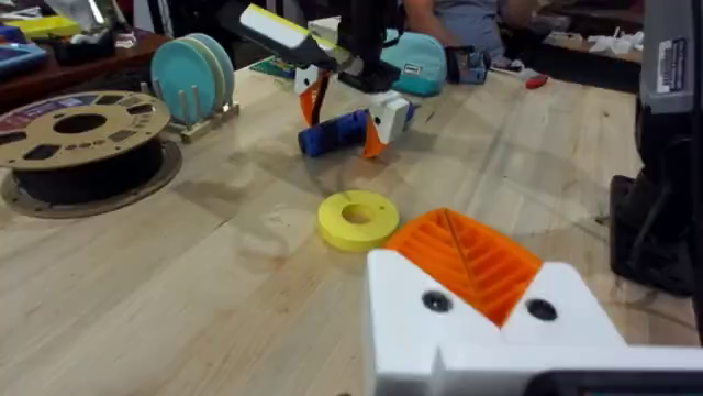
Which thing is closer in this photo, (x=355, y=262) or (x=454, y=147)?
(x=355, y=262)

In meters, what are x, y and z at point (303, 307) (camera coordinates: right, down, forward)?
(-0.039, 0.092, 0.350)

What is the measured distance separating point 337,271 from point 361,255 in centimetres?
3.2

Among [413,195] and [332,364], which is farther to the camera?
[413,195]

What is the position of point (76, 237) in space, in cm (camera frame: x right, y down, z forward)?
(-28.0, 3.6, 41.2)

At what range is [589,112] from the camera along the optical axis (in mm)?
725

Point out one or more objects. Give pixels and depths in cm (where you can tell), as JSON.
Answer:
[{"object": "filament spool", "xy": [77, 136], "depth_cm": 44.5}, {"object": "blue screwdriver", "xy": [335, 132], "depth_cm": 56.0}, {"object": "flat yellow ring", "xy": [359, 218]}]

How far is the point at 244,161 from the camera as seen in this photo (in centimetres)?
54.5

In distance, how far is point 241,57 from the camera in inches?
93.00

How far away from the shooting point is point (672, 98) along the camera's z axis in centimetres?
33.9

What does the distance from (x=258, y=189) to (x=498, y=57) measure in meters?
0.73

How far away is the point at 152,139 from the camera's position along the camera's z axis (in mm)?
455

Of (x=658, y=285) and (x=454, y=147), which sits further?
(x=454, y=147)

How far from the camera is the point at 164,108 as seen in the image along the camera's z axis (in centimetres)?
51.4

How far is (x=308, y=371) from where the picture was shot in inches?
11.94

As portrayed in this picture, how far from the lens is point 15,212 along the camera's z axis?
1.440 ft

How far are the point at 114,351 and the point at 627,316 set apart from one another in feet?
1.42

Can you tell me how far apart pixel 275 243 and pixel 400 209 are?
15.2cm
